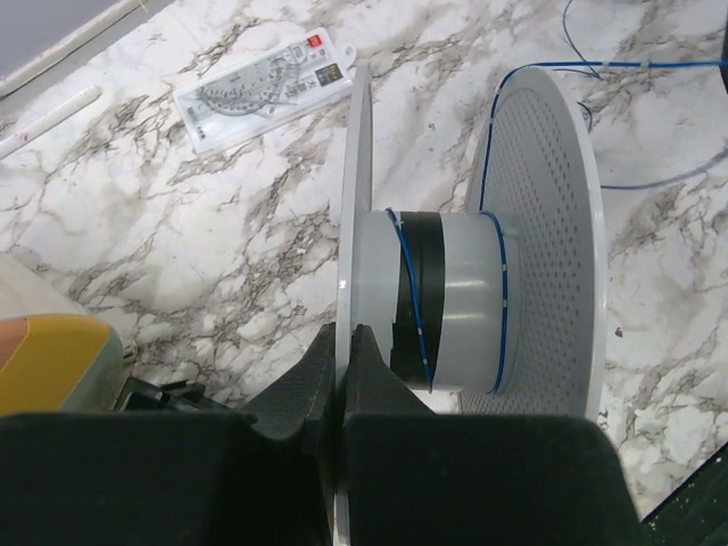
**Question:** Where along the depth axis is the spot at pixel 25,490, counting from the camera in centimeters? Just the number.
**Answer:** 3.0

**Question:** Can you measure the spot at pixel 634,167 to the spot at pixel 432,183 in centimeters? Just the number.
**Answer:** 21.0

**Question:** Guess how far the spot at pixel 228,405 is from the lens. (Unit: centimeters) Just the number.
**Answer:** 42.2

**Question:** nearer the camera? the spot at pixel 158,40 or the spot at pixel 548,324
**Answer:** spot at pixel 548,324

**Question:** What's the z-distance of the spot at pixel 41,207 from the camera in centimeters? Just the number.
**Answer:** 44.8

